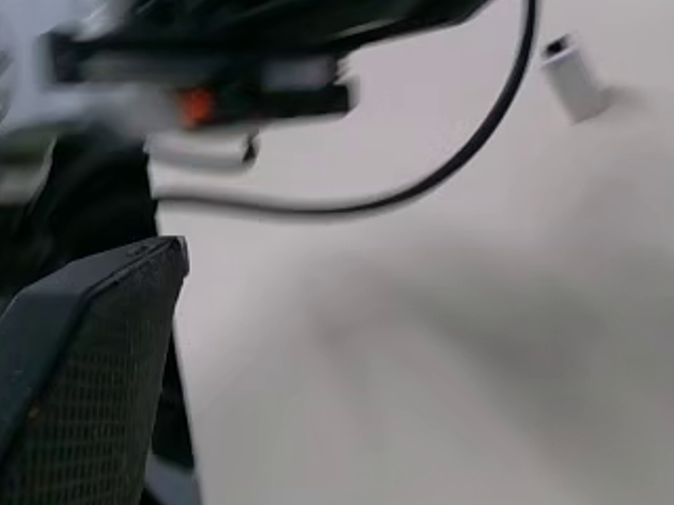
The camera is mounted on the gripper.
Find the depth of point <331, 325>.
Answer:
roughly 0.362 m
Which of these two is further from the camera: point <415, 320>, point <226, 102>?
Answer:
point <415, 320>
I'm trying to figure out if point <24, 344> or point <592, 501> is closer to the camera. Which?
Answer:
point <24, 344>
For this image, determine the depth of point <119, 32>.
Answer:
roughly 0.205 m
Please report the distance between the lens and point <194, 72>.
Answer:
roughly 0.196 m
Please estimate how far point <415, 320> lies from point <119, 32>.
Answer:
roughly 0.175 m
